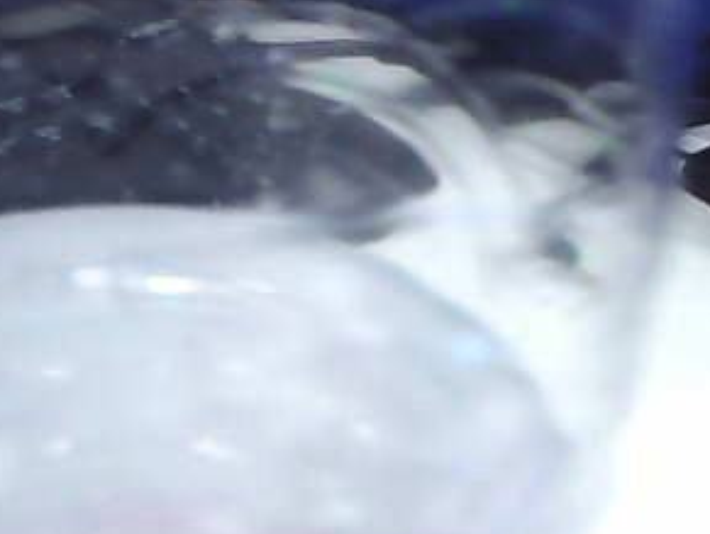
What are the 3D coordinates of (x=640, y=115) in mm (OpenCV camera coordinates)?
(107, -57, 429)

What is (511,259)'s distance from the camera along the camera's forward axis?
345 mm

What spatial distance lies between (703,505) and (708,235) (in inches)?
5.58

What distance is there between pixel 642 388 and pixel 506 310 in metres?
0.042

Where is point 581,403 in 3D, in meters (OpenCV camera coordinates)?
(0.059, 0.035, 0.299)

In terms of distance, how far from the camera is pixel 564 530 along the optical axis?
25.9 centimetres

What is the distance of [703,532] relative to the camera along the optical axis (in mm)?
267

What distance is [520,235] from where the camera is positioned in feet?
1.161

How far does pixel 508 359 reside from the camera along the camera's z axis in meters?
0.308

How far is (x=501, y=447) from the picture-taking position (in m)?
0.278

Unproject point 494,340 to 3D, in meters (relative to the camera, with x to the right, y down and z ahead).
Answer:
(0.038, 0.020, 0.313)

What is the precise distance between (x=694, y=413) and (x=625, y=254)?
7.1cm

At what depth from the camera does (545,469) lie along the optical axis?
0.274 m

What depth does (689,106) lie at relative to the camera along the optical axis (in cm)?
45.7

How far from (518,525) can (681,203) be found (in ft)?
0.629

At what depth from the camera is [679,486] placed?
279 millimetres
